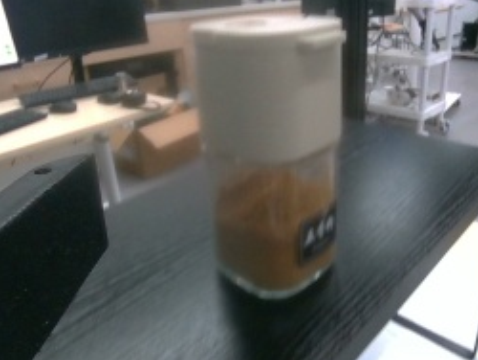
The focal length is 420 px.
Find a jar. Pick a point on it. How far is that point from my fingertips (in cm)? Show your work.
Where the fingertips would meet: pixel (302, 178), depth ≈ 11.2 cm
Jar: pixel (270, 154), depth ≈ 17.1 cm
Forward = object depth − fingertip depth = 17.1 − 11.2 = 5.9 cm
Right of the fingertips ≈ -0.8 cm
Down from the fingertips ≈ -0.6 cm
Total distance = √(forward² + right² + down²) = √(5.9² + (-0.8)² + (-0.6)²) = 6.0 cm
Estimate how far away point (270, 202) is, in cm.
18.1
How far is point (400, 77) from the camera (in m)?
3.36
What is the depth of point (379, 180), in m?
0.32
